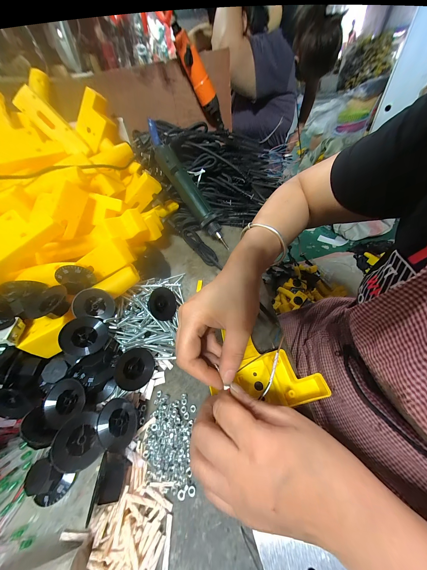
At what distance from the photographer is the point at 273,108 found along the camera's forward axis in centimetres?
79.9

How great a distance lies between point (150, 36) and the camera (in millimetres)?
1630

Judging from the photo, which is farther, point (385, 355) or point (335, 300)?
point (335, 300)

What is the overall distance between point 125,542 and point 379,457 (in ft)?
1.027

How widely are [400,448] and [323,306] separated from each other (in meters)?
0.242

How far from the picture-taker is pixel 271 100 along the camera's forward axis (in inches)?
31.45

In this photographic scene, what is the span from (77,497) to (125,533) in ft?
0.220

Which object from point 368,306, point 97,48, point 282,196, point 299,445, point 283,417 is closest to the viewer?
point 299,445

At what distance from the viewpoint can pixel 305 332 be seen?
41.9 centimetres

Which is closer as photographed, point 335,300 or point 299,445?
point 299,445

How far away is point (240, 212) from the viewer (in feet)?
1.547

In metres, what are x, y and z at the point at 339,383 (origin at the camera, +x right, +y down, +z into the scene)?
(0.201, 0.157, 0.300)

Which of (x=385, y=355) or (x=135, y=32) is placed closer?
(x=385, y=355)

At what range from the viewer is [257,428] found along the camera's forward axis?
0.130 meters

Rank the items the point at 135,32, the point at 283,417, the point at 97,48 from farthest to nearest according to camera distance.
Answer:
the point at 135,32
the point at 97,48
the point at 283,417

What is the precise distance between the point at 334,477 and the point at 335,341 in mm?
262

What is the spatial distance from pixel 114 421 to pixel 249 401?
0.162m

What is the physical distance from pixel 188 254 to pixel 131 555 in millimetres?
388

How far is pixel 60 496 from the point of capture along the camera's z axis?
190 mm

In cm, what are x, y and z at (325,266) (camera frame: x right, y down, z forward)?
(82.7, -13.7, 138.8)

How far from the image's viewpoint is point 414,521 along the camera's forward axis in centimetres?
11.5

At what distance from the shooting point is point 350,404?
0.282 meters

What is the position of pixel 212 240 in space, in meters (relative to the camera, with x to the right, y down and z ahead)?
(-0.001, -0.102, 0.429)
